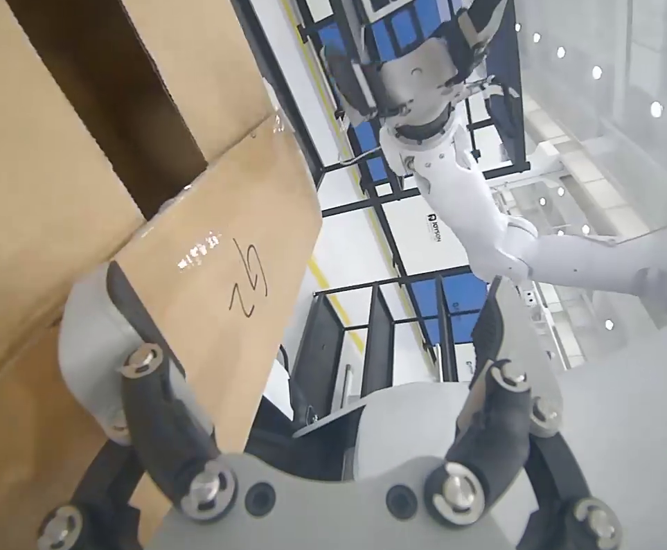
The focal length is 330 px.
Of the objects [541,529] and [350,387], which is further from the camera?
[350,387]

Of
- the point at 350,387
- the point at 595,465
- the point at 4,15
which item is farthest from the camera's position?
the point at 350,387

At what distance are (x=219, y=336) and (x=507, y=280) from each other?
0.133 metres

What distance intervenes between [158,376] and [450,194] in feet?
1.405

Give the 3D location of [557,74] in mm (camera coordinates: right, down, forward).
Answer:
(3506, -3125, 4903)

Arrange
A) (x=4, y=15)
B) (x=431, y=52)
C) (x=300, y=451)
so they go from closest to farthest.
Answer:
(x=4, y=15)
(x=431, y=52)
(x=300, y=451)

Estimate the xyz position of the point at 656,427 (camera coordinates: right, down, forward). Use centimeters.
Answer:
(32.3, 15.3, 31.2)

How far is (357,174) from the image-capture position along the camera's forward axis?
3.296 meters

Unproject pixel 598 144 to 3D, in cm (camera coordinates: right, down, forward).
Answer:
(391.1, -191.9, 466.2)

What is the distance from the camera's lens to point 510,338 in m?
0.099

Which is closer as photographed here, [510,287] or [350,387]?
[510,287]

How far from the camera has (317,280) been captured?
2.149 m

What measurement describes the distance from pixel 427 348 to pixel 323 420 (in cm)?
356.8

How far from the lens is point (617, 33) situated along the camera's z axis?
3919mm

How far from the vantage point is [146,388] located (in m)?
0.072

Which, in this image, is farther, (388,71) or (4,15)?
(388,71)

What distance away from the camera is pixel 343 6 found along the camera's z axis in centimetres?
70.2

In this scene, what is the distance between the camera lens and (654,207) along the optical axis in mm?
3859

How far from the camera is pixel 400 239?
3.665 m

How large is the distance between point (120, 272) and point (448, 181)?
40.1cm

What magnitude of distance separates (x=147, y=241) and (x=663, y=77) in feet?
19.205

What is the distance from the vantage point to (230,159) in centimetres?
20.0

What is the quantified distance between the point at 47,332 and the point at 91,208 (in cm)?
4.4
